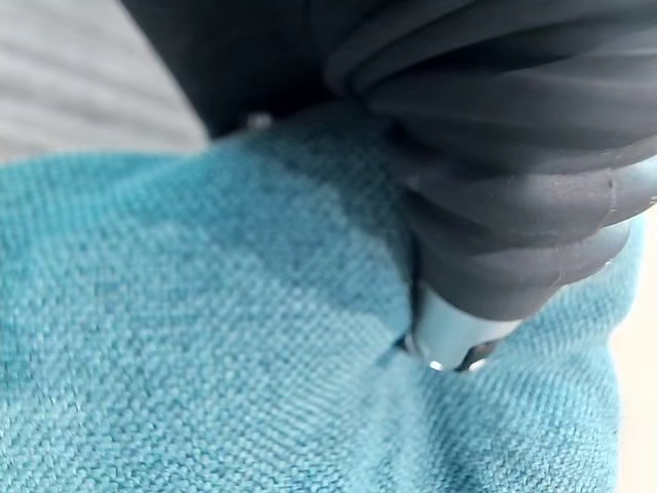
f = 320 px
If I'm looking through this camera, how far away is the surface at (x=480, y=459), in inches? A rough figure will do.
~3 in.
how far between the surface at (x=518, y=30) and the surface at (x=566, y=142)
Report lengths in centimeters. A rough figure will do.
~2 cm.
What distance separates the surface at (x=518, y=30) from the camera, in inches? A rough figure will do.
~2 in.
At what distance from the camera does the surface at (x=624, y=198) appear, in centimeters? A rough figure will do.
~7 cm.
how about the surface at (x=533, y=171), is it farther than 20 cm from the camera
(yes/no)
No.
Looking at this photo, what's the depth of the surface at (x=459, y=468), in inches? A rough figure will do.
~4 in.
